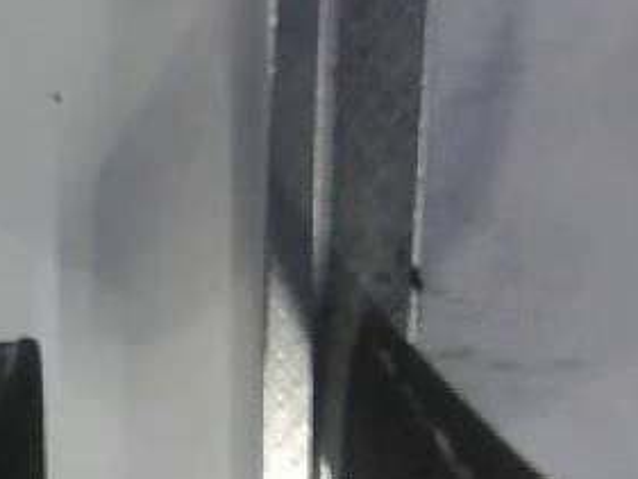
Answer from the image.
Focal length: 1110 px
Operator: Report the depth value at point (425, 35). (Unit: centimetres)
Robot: 11.5 cm.
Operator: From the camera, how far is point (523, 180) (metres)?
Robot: 0.122 m.
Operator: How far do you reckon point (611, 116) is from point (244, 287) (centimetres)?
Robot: 4.3 cm.
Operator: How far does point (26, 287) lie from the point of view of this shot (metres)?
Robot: 0.124 m.
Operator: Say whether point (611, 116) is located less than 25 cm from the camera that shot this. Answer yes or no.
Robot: Yes.
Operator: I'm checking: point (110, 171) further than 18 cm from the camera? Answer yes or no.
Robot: No.
